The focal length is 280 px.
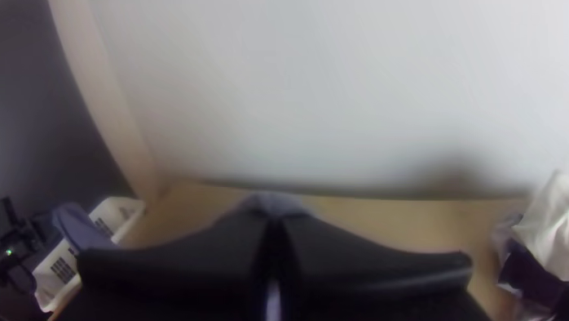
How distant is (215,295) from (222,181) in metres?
1.064

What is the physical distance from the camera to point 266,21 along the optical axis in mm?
611

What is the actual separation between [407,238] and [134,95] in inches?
43.95

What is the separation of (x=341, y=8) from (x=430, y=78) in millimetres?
244

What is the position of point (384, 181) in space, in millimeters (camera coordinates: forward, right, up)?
(744, 277, -62)

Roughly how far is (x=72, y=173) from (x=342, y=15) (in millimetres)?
1697

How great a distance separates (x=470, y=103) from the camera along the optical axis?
51.6 cm

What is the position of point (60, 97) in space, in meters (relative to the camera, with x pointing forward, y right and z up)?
(1.258, -1.348, 0.350)

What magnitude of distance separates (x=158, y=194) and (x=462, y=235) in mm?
1476

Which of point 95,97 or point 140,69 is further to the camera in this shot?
point 95,97

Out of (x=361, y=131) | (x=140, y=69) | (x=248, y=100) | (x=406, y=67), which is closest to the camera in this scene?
(x=406, y=67)

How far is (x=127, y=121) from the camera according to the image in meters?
1.188

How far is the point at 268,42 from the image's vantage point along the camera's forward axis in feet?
2.114

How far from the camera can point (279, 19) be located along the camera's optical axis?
23.40 inches

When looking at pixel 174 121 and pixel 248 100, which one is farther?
pixel 174 121

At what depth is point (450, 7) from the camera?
0.418 meters

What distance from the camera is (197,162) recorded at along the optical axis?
1081 millimetres

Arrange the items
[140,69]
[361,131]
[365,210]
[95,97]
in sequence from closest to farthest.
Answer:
[365,210] < [361,131] < [140,69] < [95,97]

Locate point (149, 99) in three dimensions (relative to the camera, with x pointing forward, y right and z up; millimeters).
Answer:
(997, -533, 235)

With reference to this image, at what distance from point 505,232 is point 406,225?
21.6cm

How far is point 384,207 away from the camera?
0.600 meters

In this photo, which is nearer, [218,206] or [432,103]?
[432,103]

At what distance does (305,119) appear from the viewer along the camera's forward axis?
73.9 centimetres
